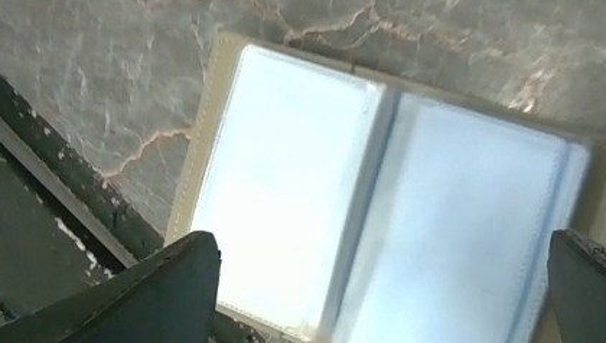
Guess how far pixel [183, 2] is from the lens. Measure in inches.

approximately 11.1 in

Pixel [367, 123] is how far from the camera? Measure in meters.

approximately 0.212 m

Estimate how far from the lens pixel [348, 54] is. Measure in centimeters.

approximately 23.1 cm

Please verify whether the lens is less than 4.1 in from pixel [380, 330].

nope

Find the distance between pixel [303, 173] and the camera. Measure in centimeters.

approximately 22.2 cm

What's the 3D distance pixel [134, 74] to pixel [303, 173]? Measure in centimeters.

approximately 12.0 cm

